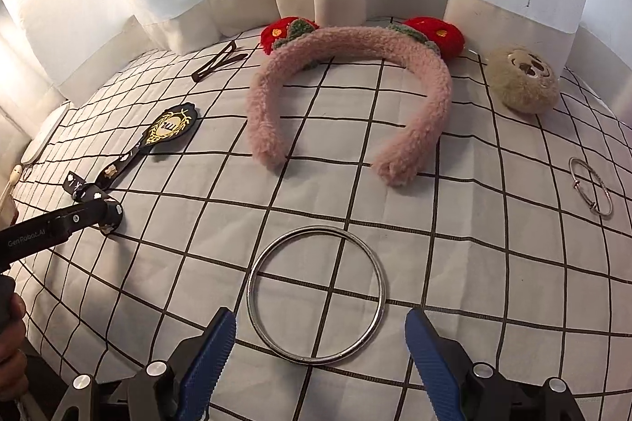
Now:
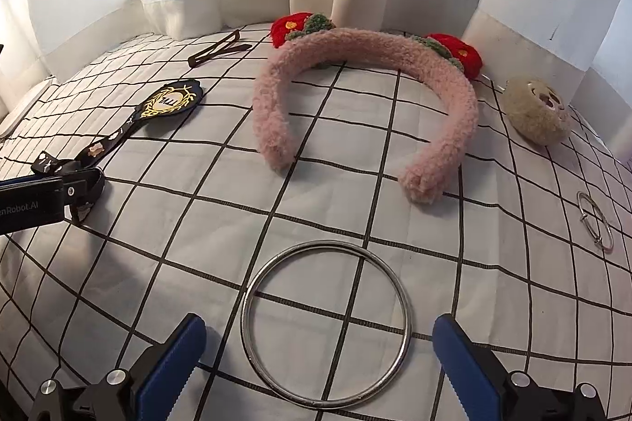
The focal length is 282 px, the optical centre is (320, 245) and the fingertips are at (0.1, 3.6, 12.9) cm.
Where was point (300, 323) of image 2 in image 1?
[293, 295]
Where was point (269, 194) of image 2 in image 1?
[266, 191]
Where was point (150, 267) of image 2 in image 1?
[177, 260]
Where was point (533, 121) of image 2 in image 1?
[514, 92]
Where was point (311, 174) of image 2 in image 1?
[300, 170]
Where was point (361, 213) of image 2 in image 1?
[342, 200]
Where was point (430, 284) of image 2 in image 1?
[404, 257]
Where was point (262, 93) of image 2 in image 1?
[253, 105]
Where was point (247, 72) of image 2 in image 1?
[245, 81]
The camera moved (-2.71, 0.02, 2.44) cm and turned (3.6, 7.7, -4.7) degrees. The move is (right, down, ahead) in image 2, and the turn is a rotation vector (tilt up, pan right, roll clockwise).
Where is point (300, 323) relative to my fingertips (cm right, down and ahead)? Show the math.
In image 1: (293, 295)
Lens distortion: small
Without the rotation = (293, 295) rotated by (-3.6, -7.7, 4.7) degrees = (248, 311)
Parallax in x = 248 − 300 = -52 px
Pixels from centre = 248 − 320 = -72 px
Depth = (focal length × move right − pixels from centre × move ahead) / parallax = (282 × (-2.71) − (-72) × 2.44) / (-52) = (-764.22 − (-175.68)) / (-52) = -588.54 / (-52) = 11.3 cm
Right of the camera = (x − centre x) × depth / focal length = (300 − 320) × 11.3 / 282 = -0.8 cm
Down from the camera = (y − centre y) × depth / focal length = (323 − 245) × 11.3 / 282 = 3.1 cm
Offset = (right, down, depth) − fingertips = (-0.8, 3.1, 11.3) − (0.1, 3.6, 12.9) = (-0.9, -0.5, -1.6) cm
Is that point where the fingertips would close? yes
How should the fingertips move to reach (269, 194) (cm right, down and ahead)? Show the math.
In image 1: (266, 191)
Lens distortion: small
Without the rotation = (266, 191) rotated by (-3.6, -7.7, 4.7) degrees = (230, 202)
Parallax in x = 230 − 269 = -39 px
Pixels from centre = 230 − 320 = -90 px
Depth = (focal length × move right − pixels from centre × move ahead) / parallax = (282 × (-2.71) − (-90) × 2.44) / (-39) = (-764.22 − (-219.6)) / (-39) = -544.62 / (-39) = 14.0 cm
Right of the camera = (x − centre x) × depth / focal length = (269 − 320) × 14.0 / 282 = -2.5 cm
Down from the camera = (y − centre y) × depth / focal length = (194 − 245) × 14.0 / 282 = -2.5 cm
Offset = (right, down, depth) − fingertips = (-2.5, -2.5, 14.0) − (0.1, 3.6, 12.9) = (-2.6, -6.1, 1.1) cm
Is that point where the fingertips would close? no
